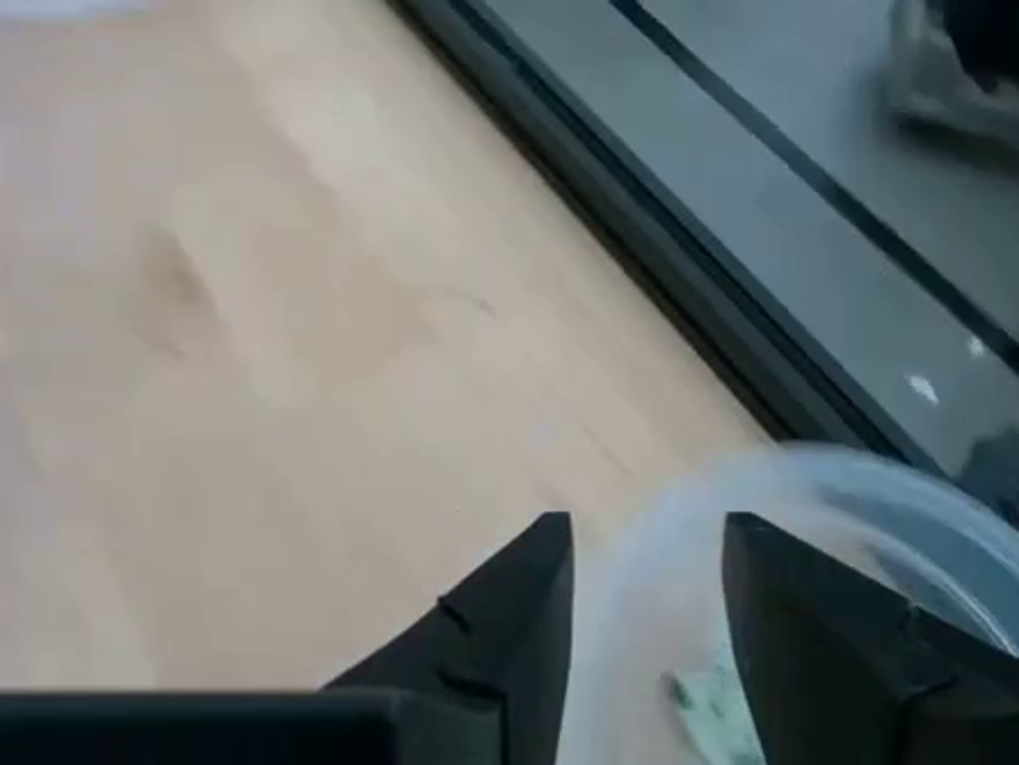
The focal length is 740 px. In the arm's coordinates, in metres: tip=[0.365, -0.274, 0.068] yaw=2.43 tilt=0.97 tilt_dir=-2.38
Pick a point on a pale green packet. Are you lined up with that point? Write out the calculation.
Pale green packet: pixel (707, 690)
Spot straight below the gripper: (580, 669)
Gap right in the picture ≈ 0.027 m
Gap up in the picture ≈ -0.004 m
Picture right, in the arm's axes = (cos(yaw), sin(yaw)) = (cos(2.43), sin(2.43)) = (-0.757, 0.653)
Picture up, in the arm's axes = (-sin(yaw), cos(yaw)) = (-0.653, -0.757)
Move = gap right · picture right + gap up · picture up = 0.027 · (-0.757, 0.653) + (-0.004) · (-0.653, -0.757) = (-0.018, 0.021) m
Target = tip + move = (0.365, -0.274) + (-0.018, 0.021) = (0.347, -0.253) m
Distance to move = √((-0.018)² + 0.021²) = 0.028 m
Lined up (within 0.02 m)? 0.028 ≥ 0.02, so no
